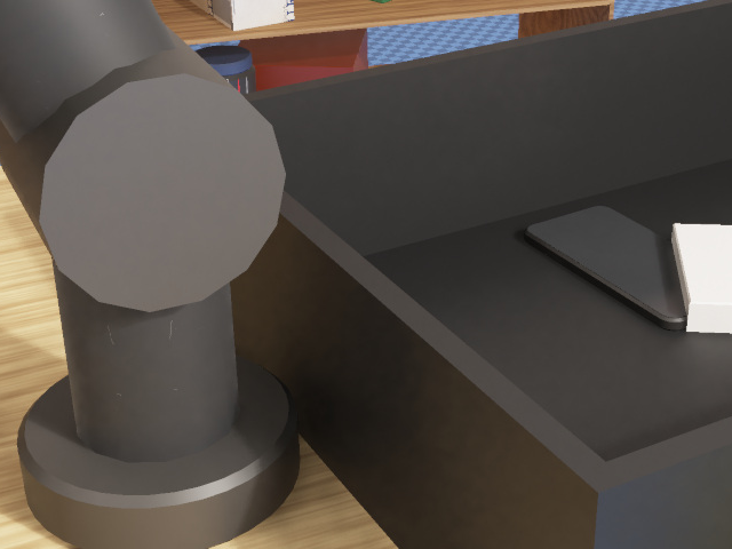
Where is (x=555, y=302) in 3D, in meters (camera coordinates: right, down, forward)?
(0.110, 0.016, 0.791)

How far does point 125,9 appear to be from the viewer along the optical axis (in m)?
0.518

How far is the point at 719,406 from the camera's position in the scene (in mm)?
693

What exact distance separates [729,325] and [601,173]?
0.636 feet

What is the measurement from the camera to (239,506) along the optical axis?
601 millimetres

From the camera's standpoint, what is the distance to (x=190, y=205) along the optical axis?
0.537m

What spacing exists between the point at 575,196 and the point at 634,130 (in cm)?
5.9

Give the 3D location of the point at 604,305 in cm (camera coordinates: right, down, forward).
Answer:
(13.8, 1.8, 78.7)

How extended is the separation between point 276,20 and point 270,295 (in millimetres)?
938

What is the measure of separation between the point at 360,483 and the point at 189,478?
3.22 inches

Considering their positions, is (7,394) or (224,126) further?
(7,394)

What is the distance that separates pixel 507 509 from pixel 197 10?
120.8cm

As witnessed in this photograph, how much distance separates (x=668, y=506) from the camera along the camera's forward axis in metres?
0.463

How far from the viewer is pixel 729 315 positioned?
2.460 feet

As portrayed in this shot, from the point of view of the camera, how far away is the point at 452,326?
0.769m

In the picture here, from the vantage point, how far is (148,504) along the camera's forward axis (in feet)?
1.913

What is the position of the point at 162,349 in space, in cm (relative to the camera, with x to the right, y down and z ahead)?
(-8.7, 3.2, 58.0)

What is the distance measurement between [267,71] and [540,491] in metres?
1.253

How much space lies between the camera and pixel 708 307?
0.749 metres
